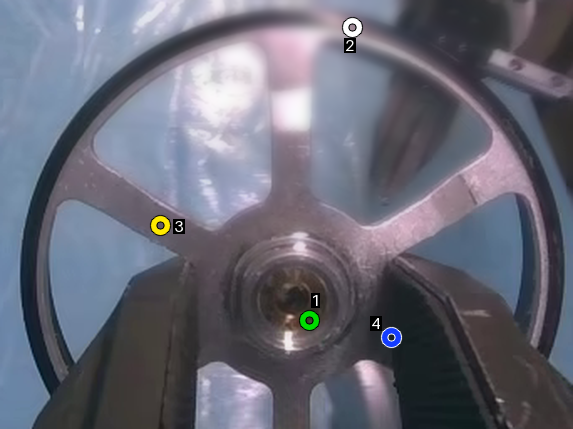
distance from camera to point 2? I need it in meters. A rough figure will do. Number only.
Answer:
0.09
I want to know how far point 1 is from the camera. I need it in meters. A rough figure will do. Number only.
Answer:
0.10
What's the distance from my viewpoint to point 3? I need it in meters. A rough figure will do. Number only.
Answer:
0.10
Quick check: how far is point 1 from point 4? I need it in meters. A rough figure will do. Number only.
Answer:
0.01
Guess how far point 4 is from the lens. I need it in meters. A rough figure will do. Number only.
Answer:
0.09
